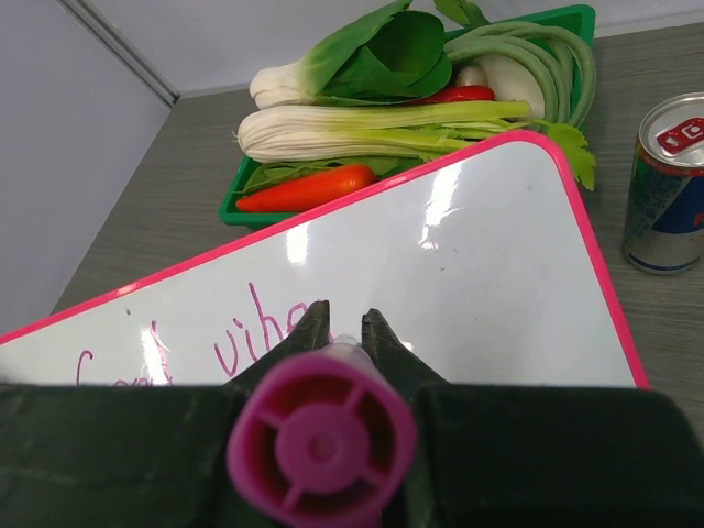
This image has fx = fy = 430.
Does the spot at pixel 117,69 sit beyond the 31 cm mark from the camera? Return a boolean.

true

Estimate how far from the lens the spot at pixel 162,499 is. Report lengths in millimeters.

It's 29 mm away.

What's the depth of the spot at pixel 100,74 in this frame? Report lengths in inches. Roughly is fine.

Depth: 30 in.

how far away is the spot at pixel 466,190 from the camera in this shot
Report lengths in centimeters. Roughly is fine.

22 cm.

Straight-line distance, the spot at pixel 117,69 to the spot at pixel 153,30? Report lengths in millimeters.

It's about 114 mm.

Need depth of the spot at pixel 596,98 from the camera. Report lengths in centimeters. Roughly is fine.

Approximately 42 cm.

